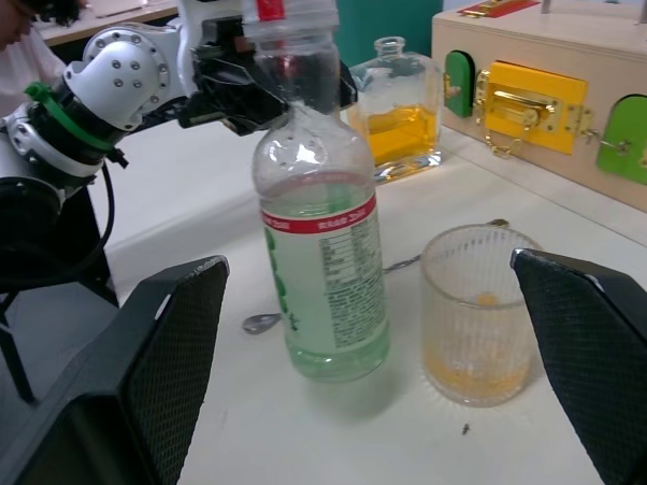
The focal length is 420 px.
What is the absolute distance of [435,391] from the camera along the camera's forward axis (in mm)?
274

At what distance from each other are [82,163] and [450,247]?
28.0 cm

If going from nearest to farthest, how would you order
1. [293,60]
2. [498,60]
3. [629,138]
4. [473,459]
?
[293,60] < [473,459] < [629,138] < [498,60]

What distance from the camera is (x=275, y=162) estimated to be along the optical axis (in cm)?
19.7

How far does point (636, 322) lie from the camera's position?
2.49 inches

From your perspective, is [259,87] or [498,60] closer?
[259,87]

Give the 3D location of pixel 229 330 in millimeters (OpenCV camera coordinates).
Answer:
(-75, 70, 339)

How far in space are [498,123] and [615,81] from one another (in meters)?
0.129

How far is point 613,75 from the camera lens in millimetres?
345

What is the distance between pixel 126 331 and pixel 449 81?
524 mm

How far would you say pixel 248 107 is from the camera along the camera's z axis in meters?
0.226

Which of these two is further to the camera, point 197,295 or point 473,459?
point 473,459

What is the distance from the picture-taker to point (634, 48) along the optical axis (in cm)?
32.7

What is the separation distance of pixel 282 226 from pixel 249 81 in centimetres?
7.6

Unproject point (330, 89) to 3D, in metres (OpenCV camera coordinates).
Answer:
(0.003, -0.069, 0.189)

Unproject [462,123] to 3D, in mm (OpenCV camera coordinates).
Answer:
(174, -149, 520)

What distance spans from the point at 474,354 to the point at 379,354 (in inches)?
2.10

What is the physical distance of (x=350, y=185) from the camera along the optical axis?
0.196 meters

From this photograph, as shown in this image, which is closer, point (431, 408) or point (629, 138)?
point (431, 408)

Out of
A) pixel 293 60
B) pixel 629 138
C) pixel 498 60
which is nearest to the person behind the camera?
pixel 293 60

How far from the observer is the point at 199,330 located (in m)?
0.082

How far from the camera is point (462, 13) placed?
480 mm
